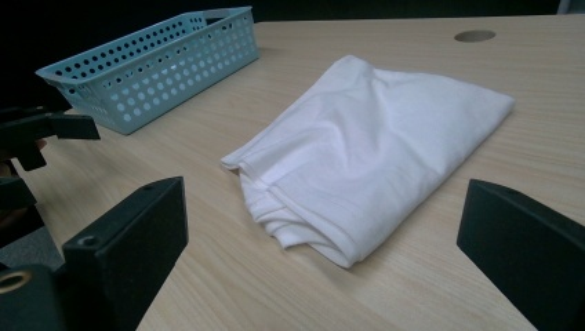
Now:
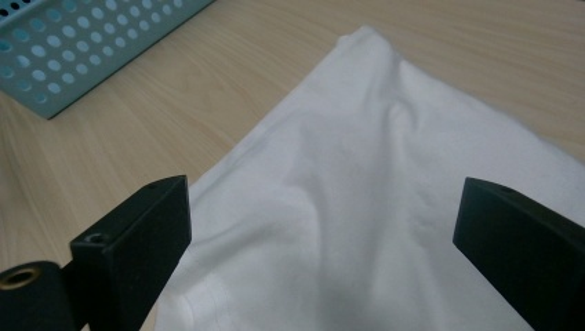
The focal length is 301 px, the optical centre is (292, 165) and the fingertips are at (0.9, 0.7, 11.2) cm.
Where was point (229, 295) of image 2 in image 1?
[290, 169]
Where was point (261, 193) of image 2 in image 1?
[301, 127]
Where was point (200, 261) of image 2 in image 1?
[268, 156]
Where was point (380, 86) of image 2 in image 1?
[363, 75]
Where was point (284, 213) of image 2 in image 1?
[318, 130]
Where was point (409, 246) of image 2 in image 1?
[395, 131]
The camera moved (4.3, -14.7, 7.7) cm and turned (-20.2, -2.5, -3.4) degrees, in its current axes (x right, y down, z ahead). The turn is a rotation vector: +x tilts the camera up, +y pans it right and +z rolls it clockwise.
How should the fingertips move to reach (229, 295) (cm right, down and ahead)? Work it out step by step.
Match in image 1: (290, 169)
Lens distortion: small
Corrected for the turn = (290, 169) rotated by (20.2, 2.5, 3.4) degrees = (307, 59)
Shift in y = 59 - 295 = -236 px
Pixels from centre = 59 - 165 = -106 px
Depth = (focal length × move down - pixels from centre × move ahead) / shift = (301 × (-14.7) - (-106) × 7.7) / (-236) = (-4424.7 - (-816.2)) / (-236) = -3608.5 / (-236) = 15.3 cm
Right of the camera = (x - centre x) × depth / focal length = (229 - 292) × 15.3 / 301 = -3.2 cm
Down from the camera = (y - centre y) × depth / focal length = (295 - 165) × 15.3 / 301 = 6.6 cm
Offset = (right, down, depth) - fingertips = (-3.2, 6.6, 15.3) - (0.9, 0.7, 11.2) = (-4.1, 5.9, 4.1) cm
Is that point where the fingertips would close? no
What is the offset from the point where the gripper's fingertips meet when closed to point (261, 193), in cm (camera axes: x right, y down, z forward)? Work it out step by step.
Match in image 1: (301, 127)
Lens distortion: small
Corrected for the turn = (301, 127) rotated by (20.2, 2.5, 3.4) degrees = (322, 10)
Shift in y = 10 - 193 = -183 px
Pixels from centre = 10 - 165 = -155 px
Depth = (focal length × move down - pixels from centre × move ahead) / shift = (301 × (-14.7) - (-155) × 7.7) / (-183) = (-4424.7 - (-1193.5)) / (-183) = -3231.2 / (-183) = 17.7 cm
Right of the camera = (x - centre x) × depth / focal length = (261 - 292) × 17.7 / 301 = -1.8 cm
Down from the camera = (y - centre y) × depth / focal length = (193 - 165) × 17.7 / 301 = 1.6 cm
Offset = (right, down, depth) - fingertips = (-1.8, 1.6, 17.7) - (0.9, 0.7, 11.2) = (-2.7, 0.9, 6.5) cm
Is that point where the fingertips would close? no
